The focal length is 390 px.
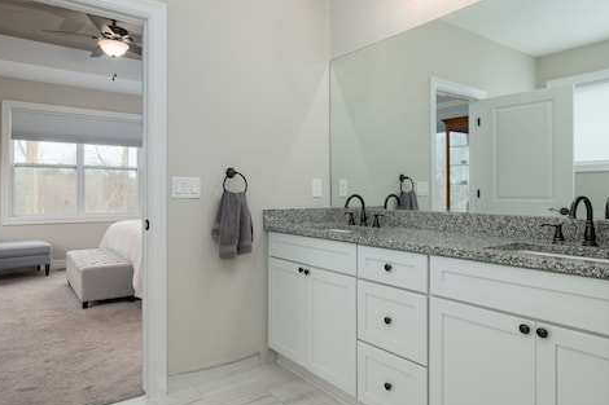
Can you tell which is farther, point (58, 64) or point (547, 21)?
point (58, 64)

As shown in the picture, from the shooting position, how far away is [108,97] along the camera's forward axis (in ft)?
18.5

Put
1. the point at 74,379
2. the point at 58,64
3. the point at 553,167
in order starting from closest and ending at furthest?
the point at 553,167
the point at 74,379
the point at 58,64

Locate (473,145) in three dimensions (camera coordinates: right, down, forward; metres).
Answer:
(0.89, -0.31, 2.14)

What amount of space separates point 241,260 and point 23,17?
11.5 ft

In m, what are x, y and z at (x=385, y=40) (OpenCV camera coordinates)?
(0.50, -1.02, 2.45)

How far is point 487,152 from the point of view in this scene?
6.79 ft

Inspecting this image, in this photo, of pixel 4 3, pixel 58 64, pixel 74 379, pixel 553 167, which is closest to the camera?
pixel 553 167

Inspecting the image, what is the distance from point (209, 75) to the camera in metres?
2.21

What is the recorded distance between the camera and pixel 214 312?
228 centimetres

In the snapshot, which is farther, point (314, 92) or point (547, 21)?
point (314, 92)

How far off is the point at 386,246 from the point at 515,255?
51 cm

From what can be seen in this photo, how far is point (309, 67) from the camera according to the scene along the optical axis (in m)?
2.67

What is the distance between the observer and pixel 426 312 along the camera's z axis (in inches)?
63.3

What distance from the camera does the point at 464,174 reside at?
2162 mm

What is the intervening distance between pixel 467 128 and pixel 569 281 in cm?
111

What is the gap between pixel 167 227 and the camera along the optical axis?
81.7 inches

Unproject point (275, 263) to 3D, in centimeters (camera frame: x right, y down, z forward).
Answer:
(-19, 38, 244)

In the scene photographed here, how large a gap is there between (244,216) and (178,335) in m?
0.76

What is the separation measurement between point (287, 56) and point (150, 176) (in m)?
1.23

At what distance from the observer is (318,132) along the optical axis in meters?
2.75

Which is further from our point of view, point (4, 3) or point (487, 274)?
point (4, 3)

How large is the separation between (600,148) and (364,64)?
1419 mm
